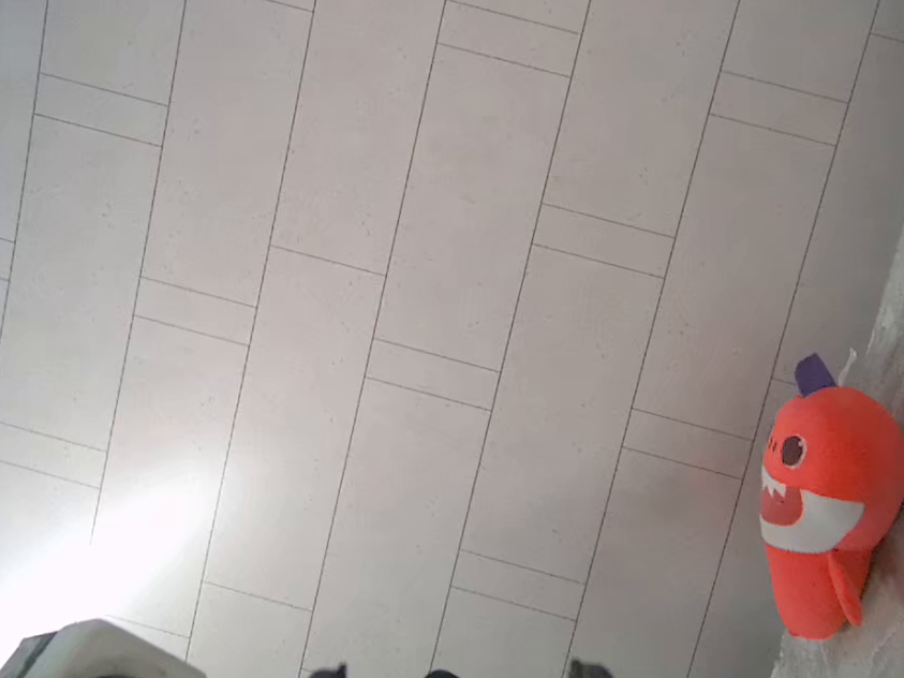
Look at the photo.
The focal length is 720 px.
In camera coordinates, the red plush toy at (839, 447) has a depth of 0.51m.
